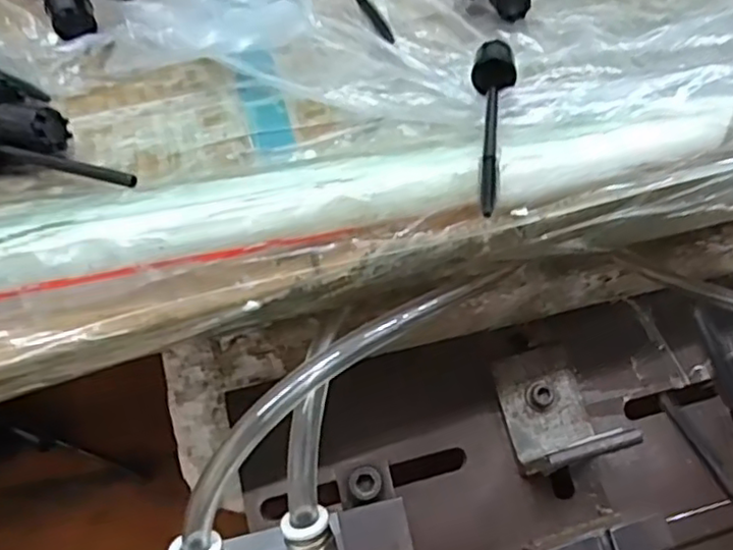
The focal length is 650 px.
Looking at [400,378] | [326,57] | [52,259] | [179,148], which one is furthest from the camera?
[400,378]

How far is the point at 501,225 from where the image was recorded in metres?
0.199

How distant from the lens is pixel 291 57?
0.261 m

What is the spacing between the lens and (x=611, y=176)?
0.665 ft

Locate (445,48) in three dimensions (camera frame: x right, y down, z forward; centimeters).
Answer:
(3.3, -8.7, 25.9)

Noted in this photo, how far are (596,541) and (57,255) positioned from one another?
19.4 cm

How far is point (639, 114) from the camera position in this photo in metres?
0.206

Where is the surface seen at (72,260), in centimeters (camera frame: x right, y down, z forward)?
(-7.7, -0.3, 19.0)

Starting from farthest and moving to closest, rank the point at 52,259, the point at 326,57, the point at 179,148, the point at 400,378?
1. the point at 400,378
2. the point at 326,57
3. the point at 179,148
4. the point at 52,259

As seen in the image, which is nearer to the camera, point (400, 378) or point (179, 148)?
point (179, 148)

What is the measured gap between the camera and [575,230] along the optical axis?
0.684 feet

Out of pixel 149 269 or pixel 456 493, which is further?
pixel 456 493

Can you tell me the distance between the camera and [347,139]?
22.9 centimetres

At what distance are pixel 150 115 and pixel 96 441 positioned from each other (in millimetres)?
160

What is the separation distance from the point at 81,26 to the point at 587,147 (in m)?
0.186

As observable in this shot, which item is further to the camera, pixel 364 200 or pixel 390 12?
pixel 390 12

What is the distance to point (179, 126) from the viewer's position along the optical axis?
24.1 centimetres

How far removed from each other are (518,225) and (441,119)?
5.2 centimetres

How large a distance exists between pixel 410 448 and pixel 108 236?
137mm

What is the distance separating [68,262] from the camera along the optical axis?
0.190 metres

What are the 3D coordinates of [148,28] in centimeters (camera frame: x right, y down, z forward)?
(-7.1, -8.3, 24.4)

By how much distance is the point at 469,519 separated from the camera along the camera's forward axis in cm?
25.0

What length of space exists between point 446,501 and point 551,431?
0.052 meters
